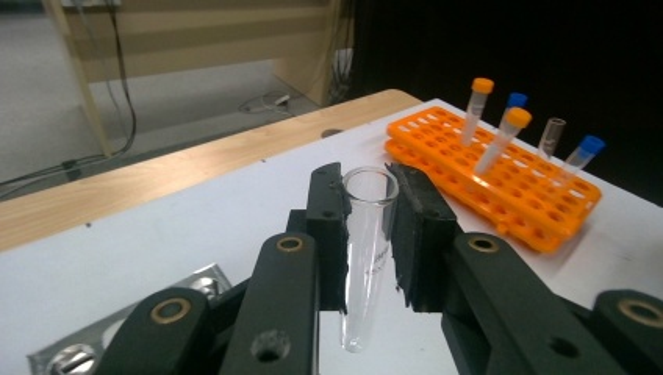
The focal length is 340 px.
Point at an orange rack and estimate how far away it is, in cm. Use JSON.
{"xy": [537, 210], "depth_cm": 35.0}
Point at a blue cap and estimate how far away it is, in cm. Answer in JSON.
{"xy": [593, 144], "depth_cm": 31.7}
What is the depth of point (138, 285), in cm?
28.4
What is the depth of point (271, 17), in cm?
156.9
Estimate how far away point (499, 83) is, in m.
1.132
